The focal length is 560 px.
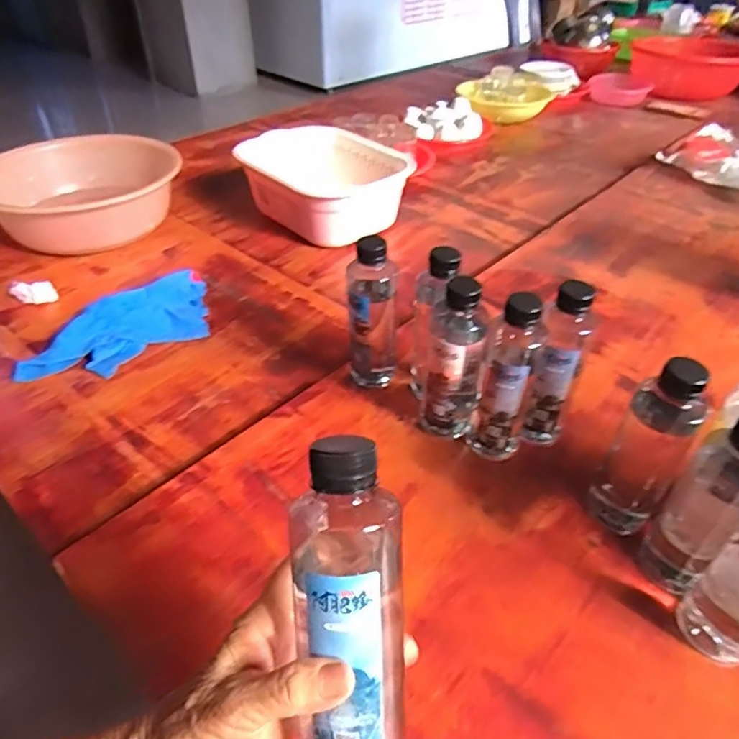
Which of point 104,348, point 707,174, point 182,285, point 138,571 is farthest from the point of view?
point 707,174

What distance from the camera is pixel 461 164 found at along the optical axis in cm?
124.3

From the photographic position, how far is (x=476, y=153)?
1282mm

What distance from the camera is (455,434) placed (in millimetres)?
601

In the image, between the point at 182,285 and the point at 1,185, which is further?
the point at 1,185

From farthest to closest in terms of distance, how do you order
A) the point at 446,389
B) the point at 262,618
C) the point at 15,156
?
the point at 15,156 → the point at 446,389 → the point at 262,618

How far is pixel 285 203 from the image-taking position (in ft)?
3.051

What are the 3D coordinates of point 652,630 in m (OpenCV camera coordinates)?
(0.223, 0.205, 0.439)

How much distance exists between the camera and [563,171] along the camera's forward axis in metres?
1.217

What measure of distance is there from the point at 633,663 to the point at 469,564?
0.139 m

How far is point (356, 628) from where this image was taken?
250 millimetres

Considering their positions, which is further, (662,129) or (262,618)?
(662,129)

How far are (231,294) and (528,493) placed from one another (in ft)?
1.705

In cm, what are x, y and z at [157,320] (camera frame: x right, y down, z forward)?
(-28.9, -6.7, 76.1)

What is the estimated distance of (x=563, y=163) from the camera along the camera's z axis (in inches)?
49.27

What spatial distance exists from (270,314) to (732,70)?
162.2 centimetres

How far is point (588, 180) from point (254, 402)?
2.918ft

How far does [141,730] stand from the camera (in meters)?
0.262

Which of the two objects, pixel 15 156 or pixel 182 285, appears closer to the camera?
pixel 182 285

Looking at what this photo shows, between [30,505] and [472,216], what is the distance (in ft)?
2.757

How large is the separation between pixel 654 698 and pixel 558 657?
6.8 cm

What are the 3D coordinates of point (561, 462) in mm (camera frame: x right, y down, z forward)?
(196, 95, 569)

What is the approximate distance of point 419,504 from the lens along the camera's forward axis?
0.529 metres
